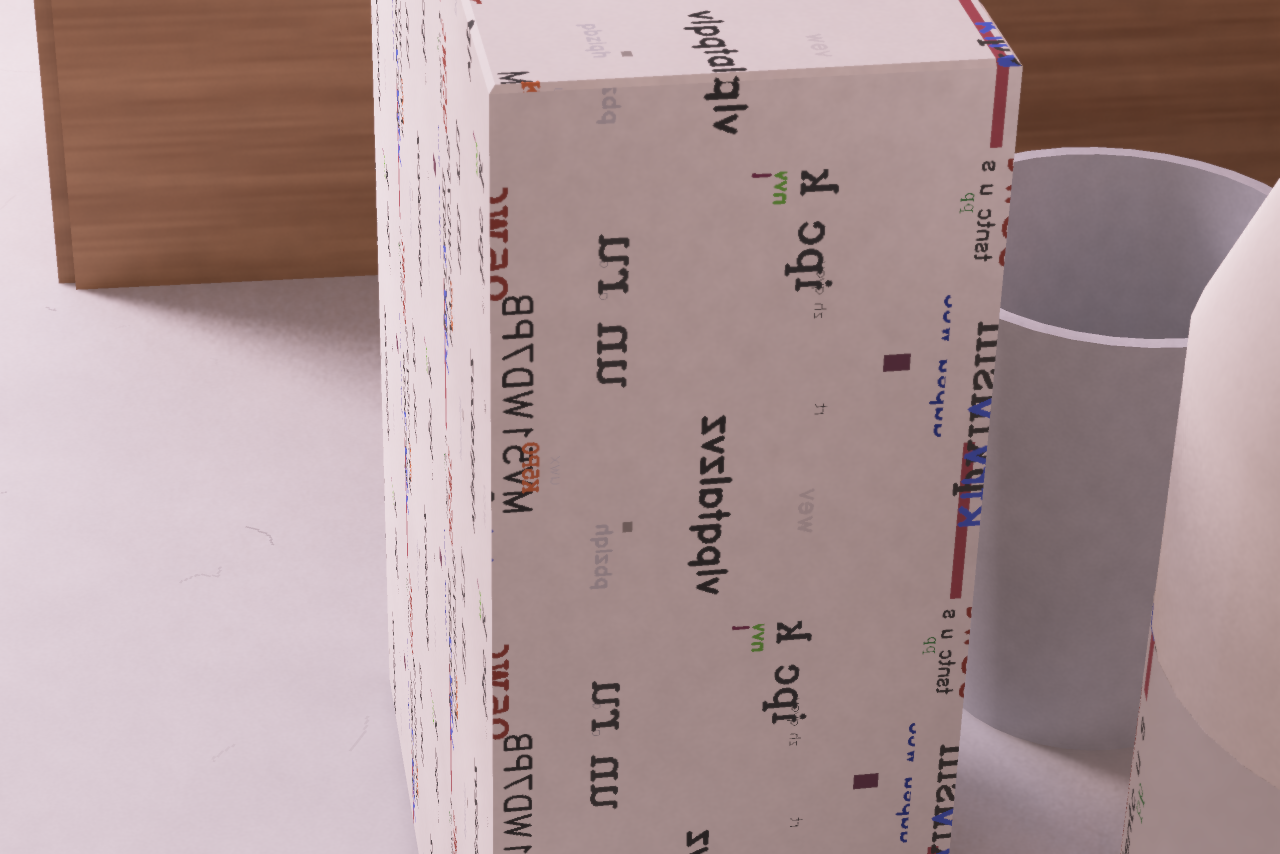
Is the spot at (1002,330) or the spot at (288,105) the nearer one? the spot at (1002,330)
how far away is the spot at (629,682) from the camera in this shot 39.1 cm
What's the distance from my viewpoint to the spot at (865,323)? 36.9 cm
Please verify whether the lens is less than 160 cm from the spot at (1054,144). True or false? true
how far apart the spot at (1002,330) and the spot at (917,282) 15.3 cm
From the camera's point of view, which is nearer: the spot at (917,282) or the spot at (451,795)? the spot at (917,282)
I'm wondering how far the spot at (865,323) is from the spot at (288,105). 34.7 cm
